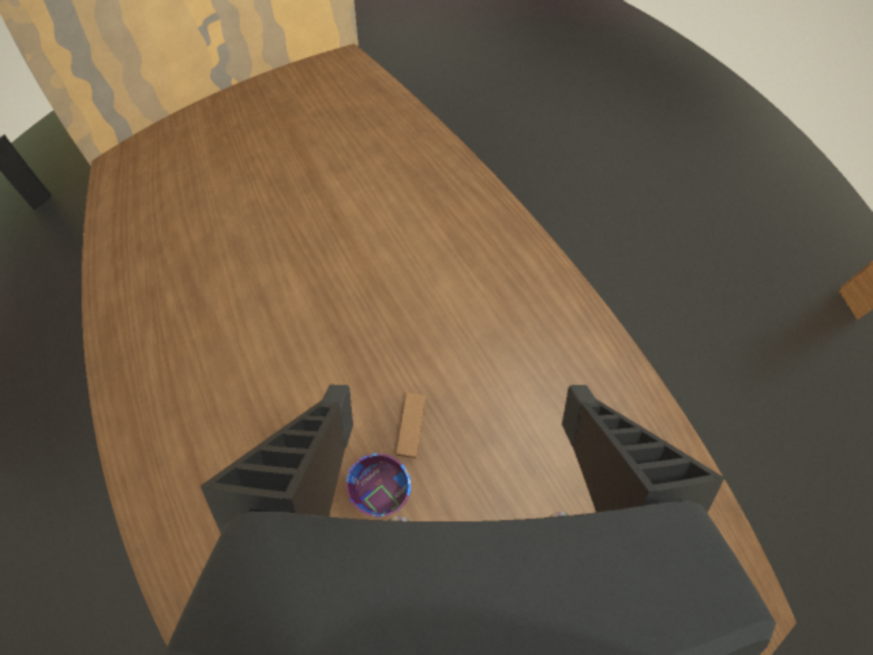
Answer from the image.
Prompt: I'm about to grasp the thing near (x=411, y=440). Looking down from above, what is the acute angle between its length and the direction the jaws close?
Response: 82°

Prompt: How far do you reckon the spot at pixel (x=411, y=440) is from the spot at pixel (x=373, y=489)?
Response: 8 cm

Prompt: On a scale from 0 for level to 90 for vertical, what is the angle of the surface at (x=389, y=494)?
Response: 0°

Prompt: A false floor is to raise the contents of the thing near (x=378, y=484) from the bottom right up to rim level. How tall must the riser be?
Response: 5 cm

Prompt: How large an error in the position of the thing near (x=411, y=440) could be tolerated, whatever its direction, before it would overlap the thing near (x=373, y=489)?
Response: 1 cm

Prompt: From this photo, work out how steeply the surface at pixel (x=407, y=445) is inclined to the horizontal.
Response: 0°

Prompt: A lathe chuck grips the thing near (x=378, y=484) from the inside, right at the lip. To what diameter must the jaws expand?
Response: 7 cm

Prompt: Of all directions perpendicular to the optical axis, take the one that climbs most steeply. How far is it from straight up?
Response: 64°

